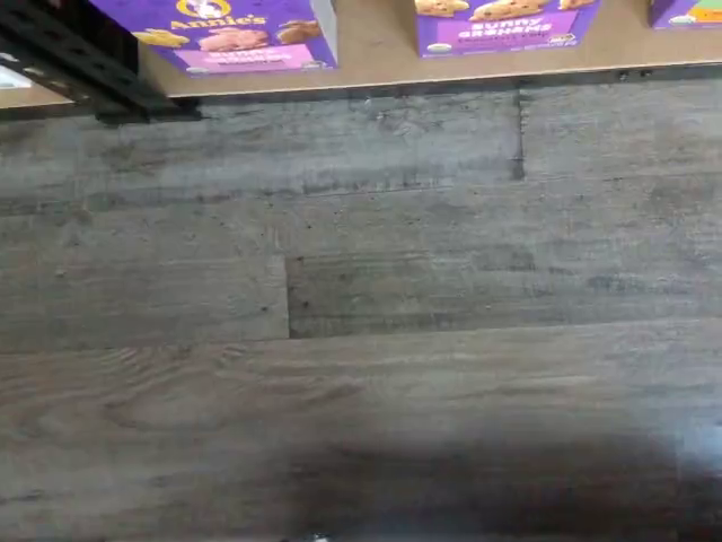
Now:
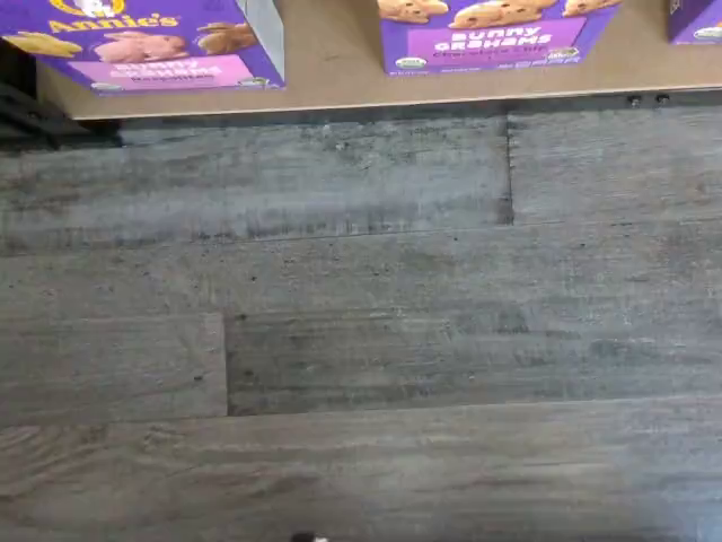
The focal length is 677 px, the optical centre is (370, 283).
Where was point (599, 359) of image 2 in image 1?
[594, 291]
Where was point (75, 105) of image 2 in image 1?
[170, 85]
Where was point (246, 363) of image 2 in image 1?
[304, 295]
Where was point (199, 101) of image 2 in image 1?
[268, 80]
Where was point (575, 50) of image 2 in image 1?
[572, 35]
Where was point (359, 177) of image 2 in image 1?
[395, 143]
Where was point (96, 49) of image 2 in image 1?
[200, 41]
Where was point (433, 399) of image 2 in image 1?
[457, 324]
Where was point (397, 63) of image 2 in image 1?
[428, 48]
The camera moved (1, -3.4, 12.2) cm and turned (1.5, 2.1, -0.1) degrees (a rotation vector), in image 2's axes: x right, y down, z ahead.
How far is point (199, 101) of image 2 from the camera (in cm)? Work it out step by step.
Same point in image 1: (268, 80)
Lens distortion: small
Corrected for the turn = (268, 80) rotated by (-1.5, -2.1, 0.1) degrees = (244, 98)
Parallax in x = 244 - 199 = 45 px
Pixels from centre = 244 - 370 = -126 px
Depth = (focal length · move right - pixels from centre · move ahead) / parallax = (677 · 1 - (-126) · 12.2) / 45 = (677 - (-1537.2)) / 45 = 2214.2 / 45 = 49.2 cm
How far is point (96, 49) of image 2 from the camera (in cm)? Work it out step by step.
Same point in image 1: (200, 41)
Lens distortion: small
Corrected for the turn = (200, 41) rotated by (-1.5, -2.1, 0.1) degrees = (175, 58)
Parallax in x = 175 - 96 = 79 px
Pixels from centre = 175 - 370 = -195 px
Depth = (focal length · move right - pixels from centre · move ahead) / parallax = (677 · 1 - (-195) · 12.2) / 79 = (677 - (-2379)) / 79 = 3056 / 79 = 38.7 cm
